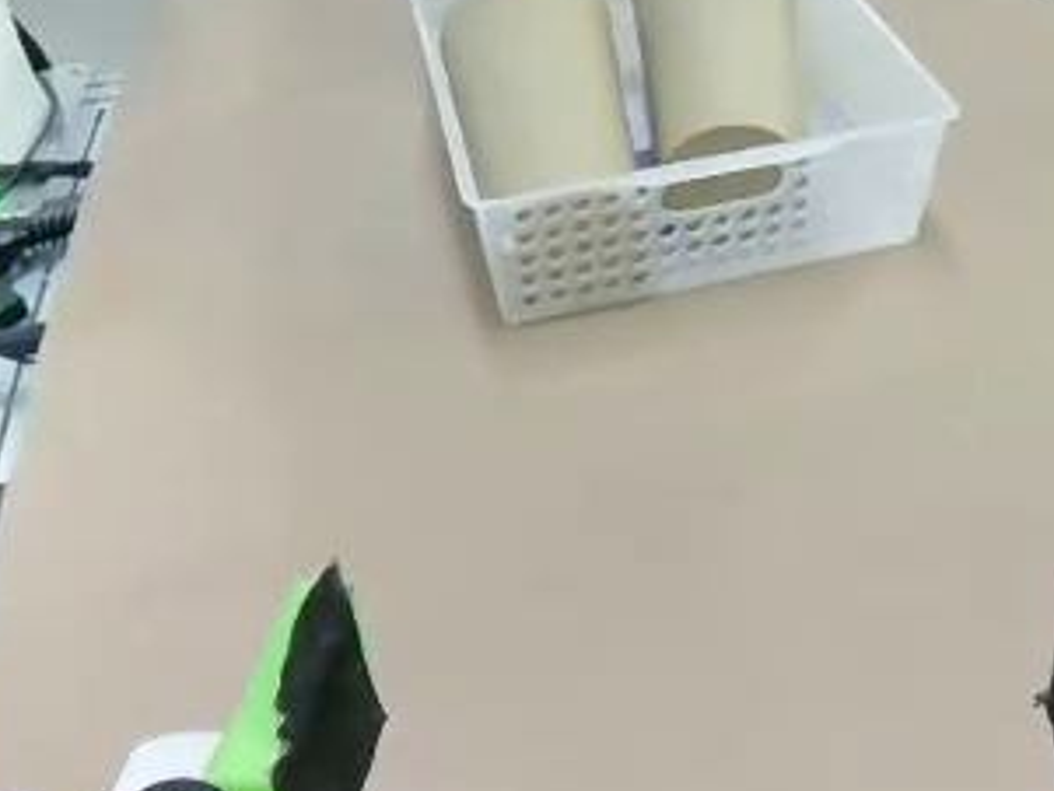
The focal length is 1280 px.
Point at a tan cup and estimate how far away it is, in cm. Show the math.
Position in the image: (530, 57)
Opposite edges: (457, 92), (615, 62)
Size in the image = √((615 - 457)² + (92 - 62)²) = 161 px
True size ≈ 7.3 cm
Distance from the camera = focal length × true size / size in the image = 1280 × 7.3 / 161 = 58.0 cm
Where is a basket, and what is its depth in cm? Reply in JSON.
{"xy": [842, 190], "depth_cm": 53.5}
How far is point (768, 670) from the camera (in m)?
0.392
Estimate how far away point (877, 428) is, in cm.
48.1
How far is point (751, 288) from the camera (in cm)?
55.2
